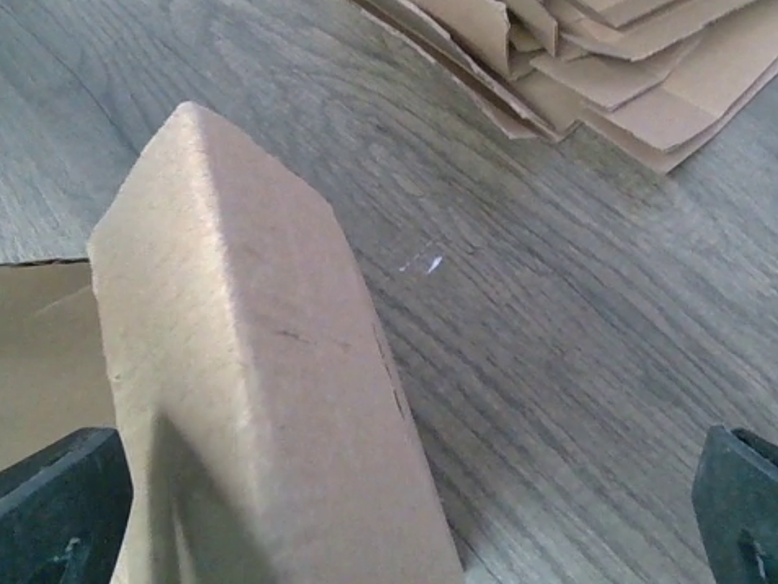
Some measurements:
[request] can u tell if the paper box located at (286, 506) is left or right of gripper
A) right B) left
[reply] B)
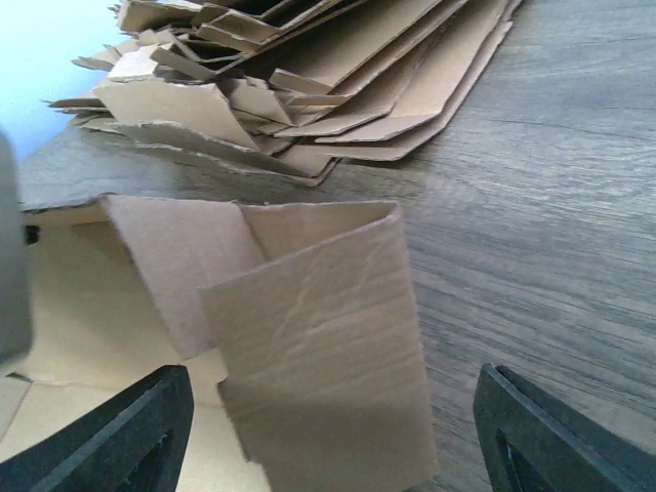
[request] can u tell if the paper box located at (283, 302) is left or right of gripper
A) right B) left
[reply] B)
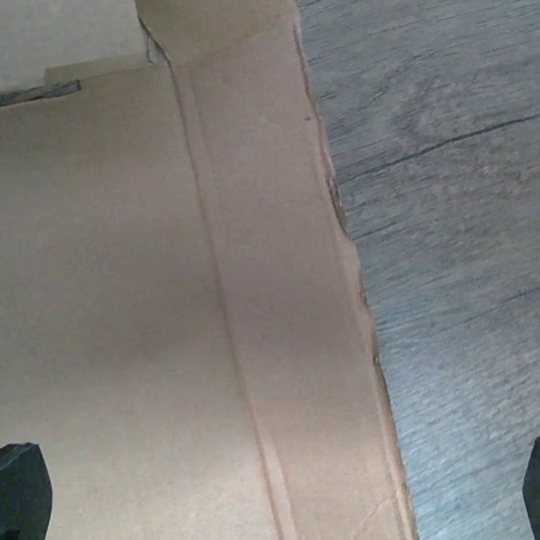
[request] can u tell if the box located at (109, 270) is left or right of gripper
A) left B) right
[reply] A)
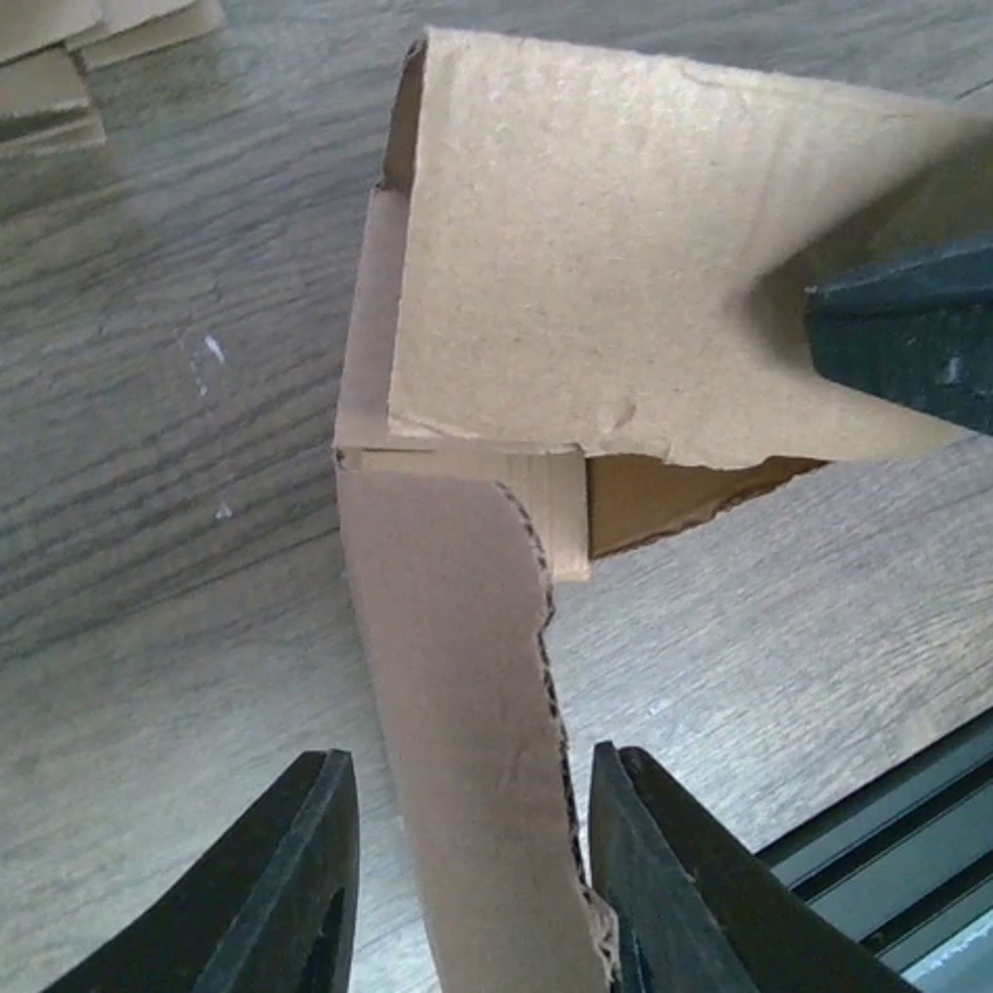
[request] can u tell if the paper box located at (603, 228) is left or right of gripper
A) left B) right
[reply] B)
